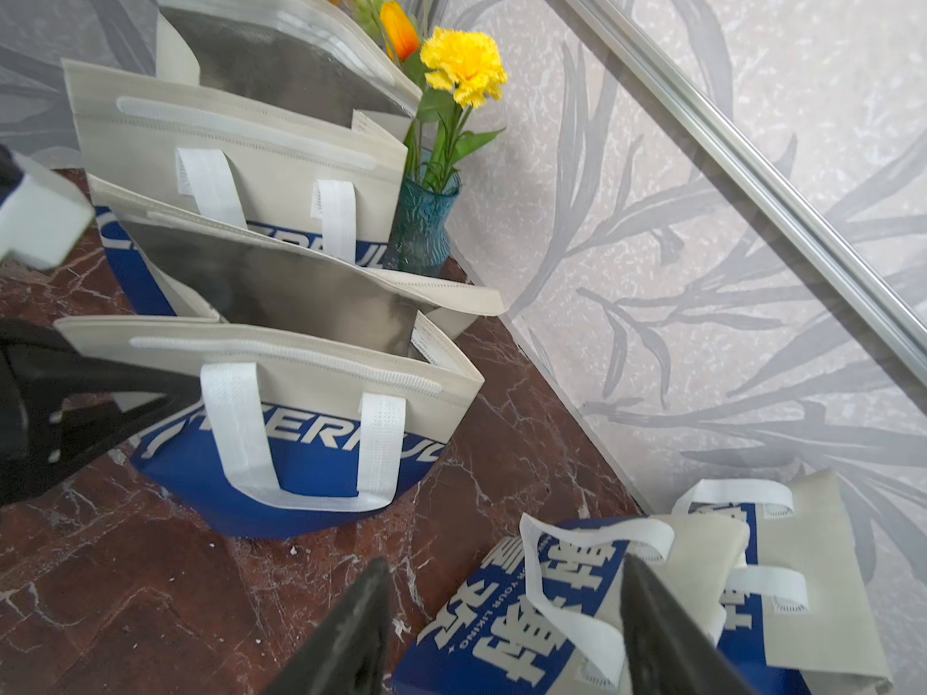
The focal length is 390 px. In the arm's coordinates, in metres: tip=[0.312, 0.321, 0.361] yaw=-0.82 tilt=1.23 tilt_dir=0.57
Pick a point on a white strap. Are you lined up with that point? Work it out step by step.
White strap: pixel (205, 179)
Going straight down, the gripper lands at: (313, 672)
Error right in the image ≈ -0.171 m
Error up in the image ≈ 0.228 m
Image right, in the arm's axes = (cos(yaw), sin(yaw)) = (cos(-0.82), sin(-0.82)) = (0.682, -0.731)
Image up, in the arm's axes = (-sin(yaw), cos(yaw)) = (0.731, 0.682)
Move = error right × image right + error up × image up = -0.171 × (0.682, -0.731) + 0.228 × (0.731, 0.682) = (0.050, 0.280) m
New position = tip + move = (0.312, 0.321) + (0.050, 0.280) = (0.362, 0.601) m
Distance to move = √(0.050² + 0.280²) = 0.284 m
Lined up (within 0.02 m)? 0.284 ≥ 0.02, so no
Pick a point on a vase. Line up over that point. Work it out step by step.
Vase: pixel (418, 249)
Going straight down, the gripper lands at: (313, 672)
Error right in the image ≈ -0.014 m (measured parallel to the ground, though from here the point appears right of the landing spot)
Error up in the image ≈ 0.385 m
Image right, in the arm's axes = (cos(yaw), sin(yaw)) = (cos(-0.82), sin(-0.82)) = (0.682, -0.731)
Image up, in the arm's axes = (-sin(yaw), cos(yaw)) = (0.731, 0.682)
Move = error right × image right + error up × image up = -0.014 × (0.682, -0.731) + 0.385 × (0.731, 0.682) = (0.272, 0.273) m
New position = tip + move = (0.312, 0.321) + (0.272, 0.273) = (0.584, 0.594) m
Distance to move = √(0.272² + 0.273²) = 0.385 m
Already lined up (within 0.02 m)? 0.385 ≥ 0.02, so no
